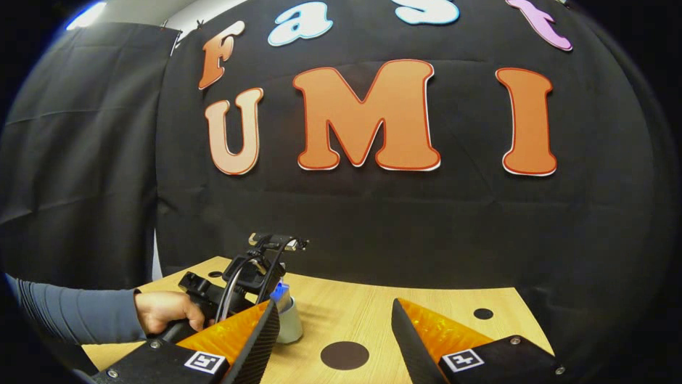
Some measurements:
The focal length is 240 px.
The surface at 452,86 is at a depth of 423 millimeters.
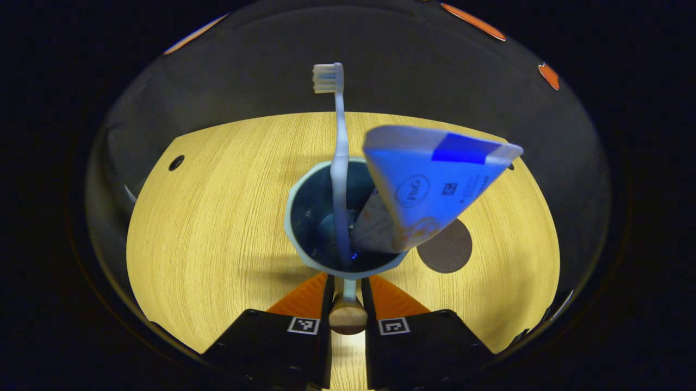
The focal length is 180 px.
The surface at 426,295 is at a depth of 167 millimeters.
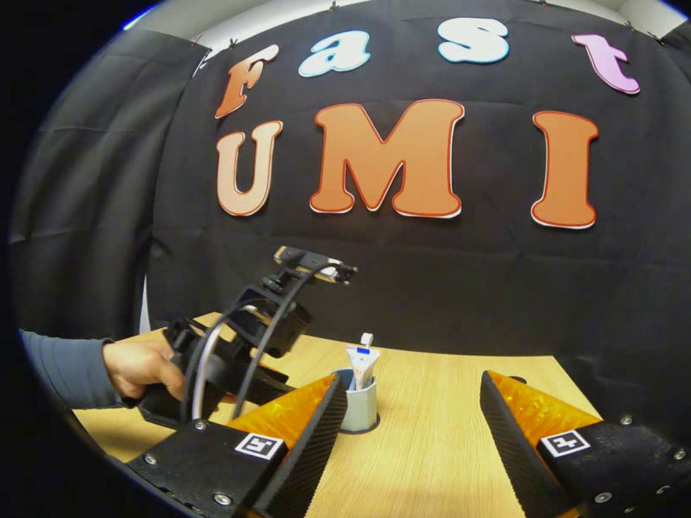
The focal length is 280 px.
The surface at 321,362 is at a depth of 572 millimeters.
